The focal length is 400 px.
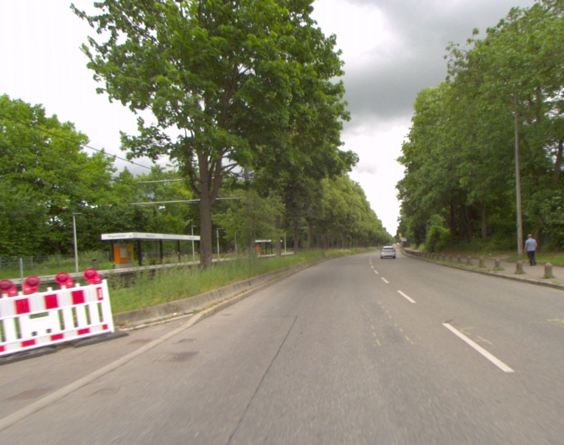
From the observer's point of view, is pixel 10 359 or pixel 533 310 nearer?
pixel 10 359

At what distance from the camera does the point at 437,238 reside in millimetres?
52638

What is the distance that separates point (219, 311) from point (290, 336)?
10.9 feet

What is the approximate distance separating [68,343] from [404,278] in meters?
14.7

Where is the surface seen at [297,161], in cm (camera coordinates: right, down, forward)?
(79, -251, 1683)

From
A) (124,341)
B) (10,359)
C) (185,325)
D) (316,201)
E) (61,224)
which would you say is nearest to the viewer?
(10,359)

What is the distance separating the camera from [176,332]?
8.20 metres

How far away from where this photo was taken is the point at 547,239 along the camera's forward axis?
24.8 meters

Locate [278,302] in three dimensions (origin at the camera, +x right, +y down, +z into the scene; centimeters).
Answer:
(-1, 249, 1212)

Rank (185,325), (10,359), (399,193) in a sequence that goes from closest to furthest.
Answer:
(10,359)
(185,325)
(399,193)

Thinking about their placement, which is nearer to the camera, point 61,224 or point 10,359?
point 10,359

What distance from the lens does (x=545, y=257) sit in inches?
910

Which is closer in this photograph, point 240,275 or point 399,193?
point 240,275

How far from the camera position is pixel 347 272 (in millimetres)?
24406

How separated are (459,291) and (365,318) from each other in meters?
5.80

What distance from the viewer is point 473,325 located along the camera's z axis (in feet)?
24.5

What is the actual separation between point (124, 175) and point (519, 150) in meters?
40.3

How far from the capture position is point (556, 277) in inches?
552

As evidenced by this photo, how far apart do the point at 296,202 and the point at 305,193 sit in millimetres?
1246

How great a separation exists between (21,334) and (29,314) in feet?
4.02

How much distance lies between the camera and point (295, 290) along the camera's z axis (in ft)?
49.9

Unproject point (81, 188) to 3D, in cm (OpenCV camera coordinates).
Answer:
(-1873, -310, 4126)

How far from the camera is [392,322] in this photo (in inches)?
320
